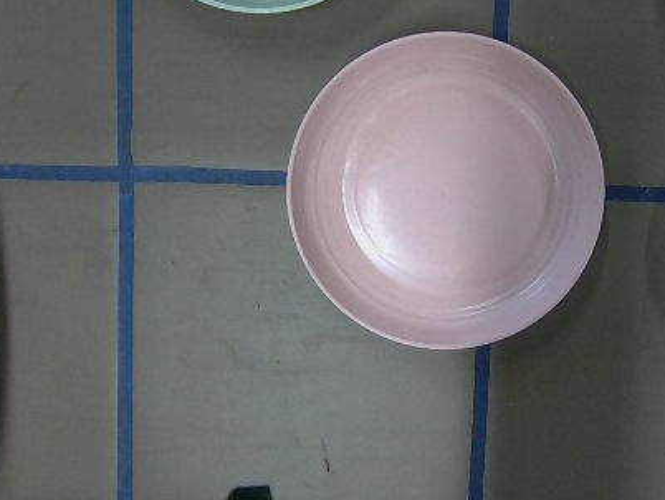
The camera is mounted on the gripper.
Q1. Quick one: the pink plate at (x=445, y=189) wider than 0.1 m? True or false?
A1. True

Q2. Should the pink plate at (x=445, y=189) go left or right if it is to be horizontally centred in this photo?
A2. Left

